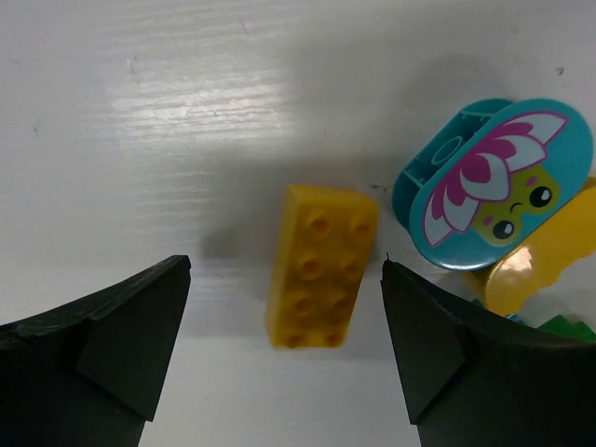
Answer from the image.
The lateral move that lines the hand up with the yellow brick at pixel (x=323, y=266) is 0.6 inches right.
Aligning the TCP with the teal flower lego at pixel (x=498, y=182) requires a shift to the right.
